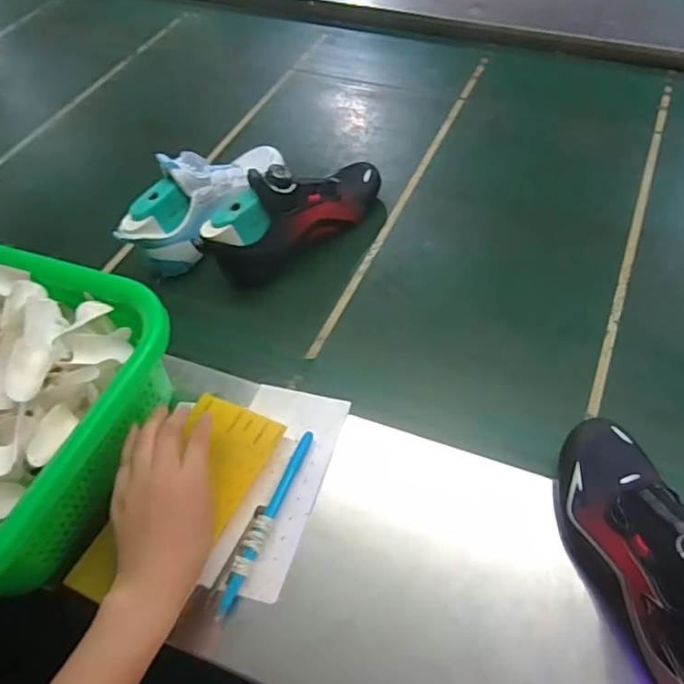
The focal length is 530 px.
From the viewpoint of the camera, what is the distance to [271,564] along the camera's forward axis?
456mm

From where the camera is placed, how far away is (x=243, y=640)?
0.421 meters

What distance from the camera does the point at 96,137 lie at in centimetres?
98.3

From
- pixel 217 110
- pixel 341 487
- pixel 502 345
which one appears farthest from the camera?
pixel 217 110

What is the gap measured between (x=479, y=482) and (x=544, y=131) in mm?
563

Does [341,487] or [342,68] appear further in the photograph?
[342,68]

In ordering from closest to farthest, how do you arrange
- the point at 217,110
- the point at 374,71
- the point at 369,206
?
1. the point at 369,206
2. the point at 374,71
3. the point at 217,110

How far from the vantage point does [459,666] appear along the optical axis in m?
0.386

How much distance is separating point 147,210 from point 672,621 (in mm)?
660

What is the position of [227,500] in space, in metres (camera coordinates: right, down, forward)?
(-0.096, 0.142, 0.486)

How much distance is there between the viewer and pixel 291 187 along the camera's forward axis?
2.165 feet

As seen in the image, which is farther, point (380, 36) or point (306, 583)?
point (380, 36)

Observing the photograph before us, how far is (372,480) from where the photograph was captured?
1.617 feet

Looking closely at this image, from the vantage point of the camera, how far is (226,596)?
1.450 ft

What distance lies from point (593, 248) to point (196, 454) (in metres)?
0.515

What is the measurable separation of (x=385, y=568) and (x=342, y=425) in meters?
0.141

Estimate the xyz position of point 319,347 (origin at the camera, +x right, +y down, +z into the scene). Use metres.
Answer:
(-0.020, 0.009, 0.621)

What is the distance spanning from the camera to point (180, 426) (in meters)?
0.466

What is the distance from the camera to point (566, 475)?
42.4cm

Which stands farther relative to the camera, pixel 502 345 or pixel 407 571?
pixel 502 345

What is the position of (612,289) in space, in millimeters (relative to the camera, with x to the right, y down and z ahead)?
(323, -61, 593)

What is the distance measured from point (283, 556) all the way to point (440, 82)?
0.838 metres

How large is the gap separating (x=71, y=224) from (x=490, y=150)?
0.683 m
